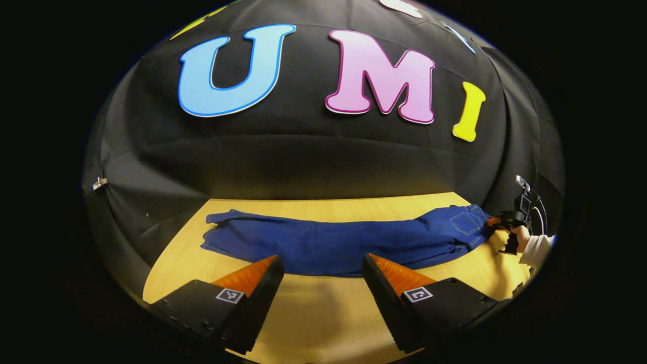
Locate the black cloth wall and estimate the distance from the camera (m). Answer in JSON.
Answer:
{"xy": [323, 162], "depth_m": 0.448}

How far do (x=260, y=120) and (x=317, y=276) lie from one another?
0.417m

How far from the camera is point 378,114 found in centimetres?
36.9

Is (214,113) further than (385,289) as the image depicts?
Yes

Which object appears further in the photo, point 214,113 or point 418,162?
point 418,162

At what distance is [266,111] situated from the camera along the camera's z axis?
33.7cm

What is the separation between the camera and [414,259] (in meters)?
0.283

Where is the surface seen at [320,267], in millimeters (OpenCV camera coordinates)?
(-5, 190, 289)

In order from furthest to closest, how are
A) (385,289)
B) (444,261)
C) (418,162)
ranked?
(418,162)
(444,261)
(385,289)

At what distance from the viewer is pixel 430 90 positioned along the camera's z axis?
0.320 metres

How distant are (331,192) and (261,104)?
14.27 inches

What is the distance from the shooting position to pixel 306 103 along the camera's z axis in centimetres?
33.9

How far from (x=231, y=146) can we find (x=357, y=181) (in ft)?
1.293

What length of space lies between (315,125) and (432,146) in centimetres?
39.1

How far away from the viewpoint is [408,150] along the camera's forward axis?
44.4 cm

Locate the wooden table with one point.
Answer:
(323,318)

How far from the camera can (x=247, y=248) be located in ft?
1.055

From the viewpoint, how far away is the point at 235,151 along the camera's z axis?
393mm

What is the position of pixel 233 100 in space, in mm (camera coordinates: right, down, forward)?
(-219, -233, 299)
